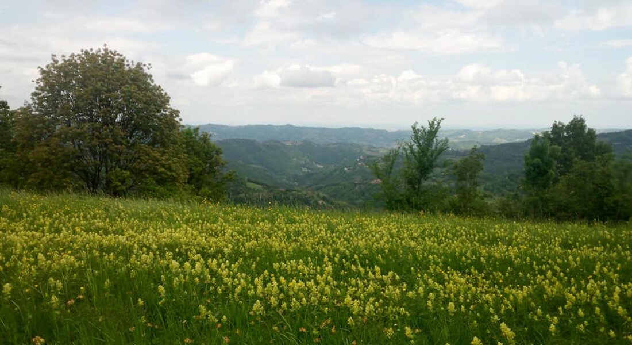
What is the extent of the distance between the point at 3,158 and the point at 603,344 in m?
41.1

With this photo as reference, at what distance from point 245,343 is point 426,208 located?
90.4ft

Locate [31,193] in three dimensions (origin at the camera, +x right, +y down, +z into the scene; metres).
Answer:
(-11.55, 0.85, 15.27)

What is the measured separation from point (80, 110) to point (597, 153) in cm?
9222

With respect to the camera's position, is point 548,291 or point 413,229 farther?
point 413,229

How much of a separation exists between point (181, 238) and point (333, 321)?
4.41m

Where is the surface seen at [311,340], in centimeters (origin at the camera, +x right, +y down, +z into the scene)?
(-5, 187, 418)

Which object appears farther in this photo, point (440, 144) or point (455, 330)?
point (440, 144)

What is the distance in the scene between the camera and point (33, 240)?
727 centimetres

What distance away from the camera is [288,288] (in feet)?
18.1

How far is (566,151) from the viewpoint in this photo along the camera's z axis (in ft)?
258

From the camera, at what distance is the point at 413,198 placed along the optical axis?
31297mm

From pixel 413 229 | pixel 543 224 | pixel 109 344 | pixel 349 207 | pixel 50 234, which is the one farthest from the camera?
pixel 349 207

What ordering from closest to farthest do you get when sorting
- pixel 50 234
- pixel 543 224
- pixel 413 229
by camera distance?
1. pixel 50 234
2. pixel 413 229
3. pixel 543 224

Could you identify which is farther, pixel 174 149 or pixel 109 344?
pixel 174 149

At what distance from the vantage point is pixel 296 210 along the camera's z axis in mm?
13586

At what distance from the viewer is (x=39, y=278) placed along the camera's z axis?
548 centimetres

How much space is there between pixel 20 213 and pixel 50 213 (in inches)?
27.6

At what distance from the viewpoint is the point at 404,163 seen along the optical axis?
1293 inches

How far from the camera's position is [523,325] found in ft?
14.7

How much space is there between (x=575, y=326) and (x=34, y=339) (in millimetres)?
5941

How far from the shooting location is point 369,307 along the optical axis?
456cm

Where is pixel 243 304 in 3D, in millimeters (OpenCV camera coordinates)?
(-925, 1679, 4789)
